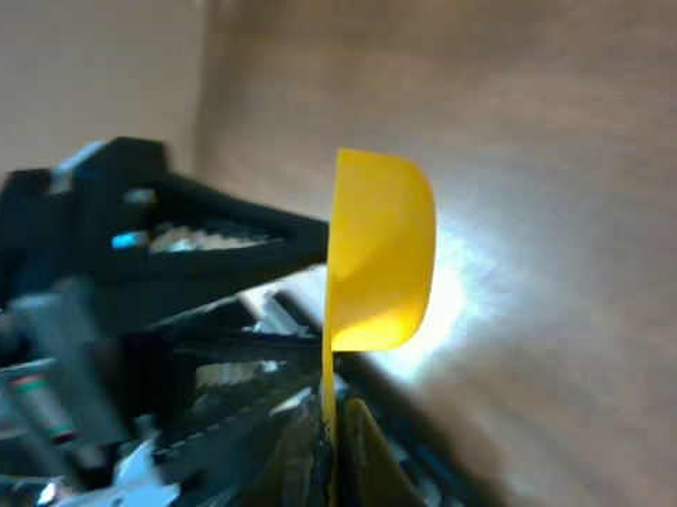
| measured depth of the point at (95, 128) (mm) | 709 |
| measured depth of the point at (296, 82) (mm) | 492 |
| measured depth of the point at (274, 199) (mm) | 549 |
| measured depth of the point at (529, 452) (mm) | 280 |
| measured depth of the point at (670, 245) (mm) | 213 |
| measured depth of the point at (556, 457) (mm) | 265 |
